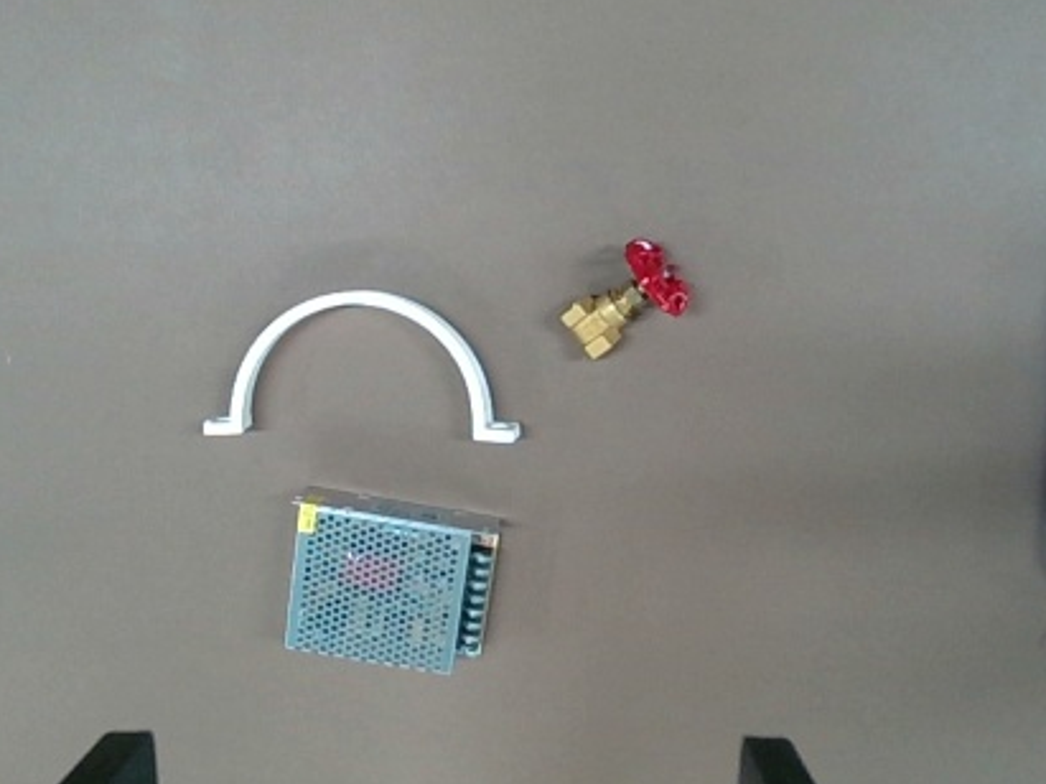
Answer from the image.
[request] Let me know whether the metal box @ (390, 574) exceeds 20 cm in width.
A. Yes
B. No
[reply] B
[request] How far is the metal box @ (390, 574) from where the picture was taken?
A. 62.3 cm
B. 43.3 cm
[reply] A
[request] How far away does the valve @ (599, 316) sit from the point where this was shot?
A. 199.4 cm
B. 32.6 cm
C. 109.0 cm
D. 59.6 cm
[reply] D
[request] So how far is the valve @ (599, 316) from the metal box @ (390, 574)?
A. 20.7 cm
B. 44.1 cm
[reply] A
